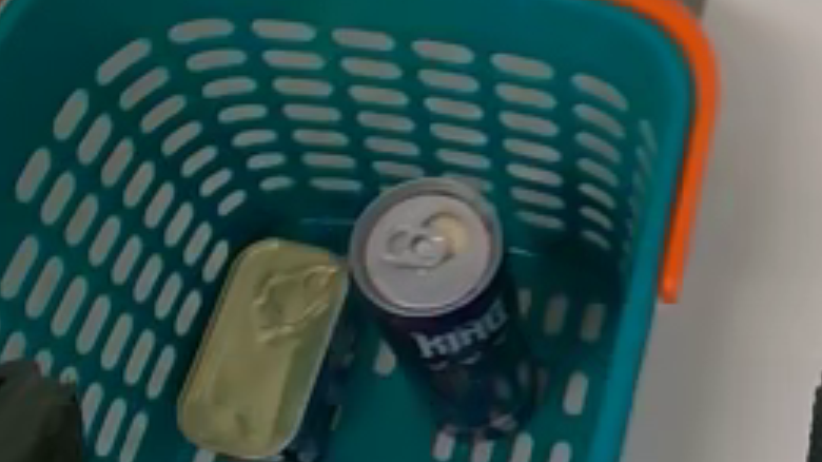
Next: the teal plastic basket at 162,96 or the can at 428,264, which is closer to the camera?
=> the can
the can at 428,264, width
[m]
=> 0.048 m
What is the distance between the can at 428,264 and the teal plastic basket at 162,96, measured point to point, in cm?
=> 16.4 cm
